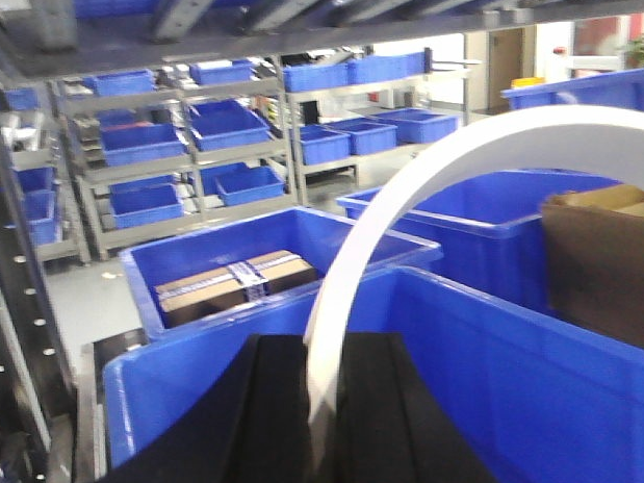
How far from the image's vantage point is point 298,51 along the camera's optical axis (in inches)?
34.33

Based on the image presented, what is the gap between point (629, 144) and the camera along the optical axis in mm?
146

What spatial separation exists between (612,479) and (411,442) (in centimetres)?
37.0

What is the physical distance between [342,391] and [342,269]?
3.1cm

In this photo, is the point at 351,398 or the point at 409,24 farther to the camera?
the point at 409,24

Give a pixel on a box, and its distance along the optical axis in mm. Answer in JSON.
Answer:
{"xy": [237, 284], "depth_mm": 878}

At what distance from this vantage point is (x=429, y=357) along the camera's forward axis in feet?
1.814

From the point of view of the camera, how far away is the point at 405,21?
3.185 feet

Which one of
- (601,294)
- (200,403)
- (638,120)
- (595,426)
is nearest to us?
(200,403)

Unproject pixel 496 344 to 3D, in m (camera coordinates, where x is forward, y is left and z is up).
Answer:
(0.452, -0.150, -0.088)

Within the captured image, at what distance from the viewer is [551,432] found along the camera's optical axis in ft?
1.357

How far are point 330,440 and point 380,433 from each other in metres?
0.019

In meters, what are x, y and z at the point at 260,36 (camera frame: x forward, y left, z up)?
(0.840, 0.102, 0.338)

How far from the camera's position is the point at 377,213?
0.123 meters

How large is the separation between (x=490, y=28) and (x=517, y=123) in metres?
1.081

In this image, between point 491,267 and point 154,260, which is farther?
point 154,260

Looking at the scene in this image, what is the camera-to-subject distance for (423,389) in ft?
0.311

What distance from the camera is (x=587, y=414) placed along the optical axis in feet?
1.240
